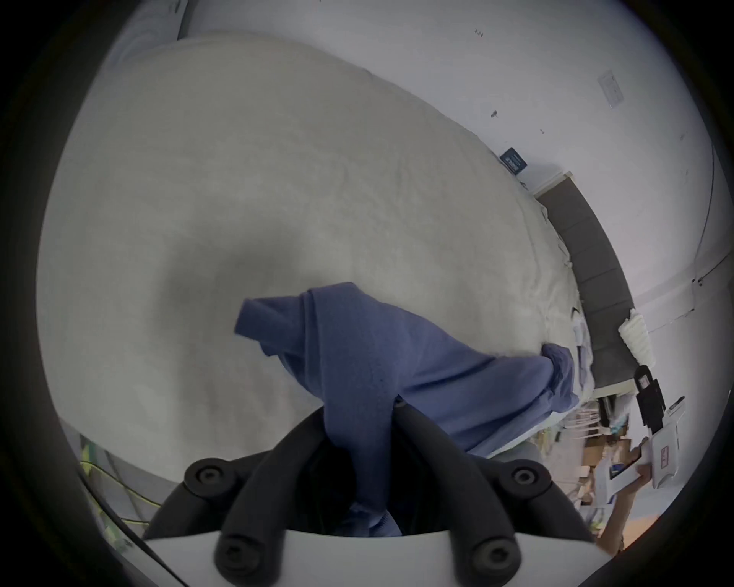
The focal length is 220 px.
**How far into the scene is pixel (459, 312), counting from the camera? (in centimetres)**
The camera is 21.8 cm from pixel (459, 312).

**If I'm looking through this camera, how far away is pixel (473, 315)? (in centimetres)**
Close to 23.0 cm.

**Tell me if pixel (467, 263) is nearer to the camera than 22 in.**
yes

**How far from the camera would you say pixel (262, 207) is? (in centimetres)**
Roughly 13.9 cm from the viewpoint.

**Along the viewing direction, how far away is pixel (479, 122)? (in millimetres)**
755 mm or so.

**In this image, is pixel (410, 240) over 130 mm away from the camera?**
yes

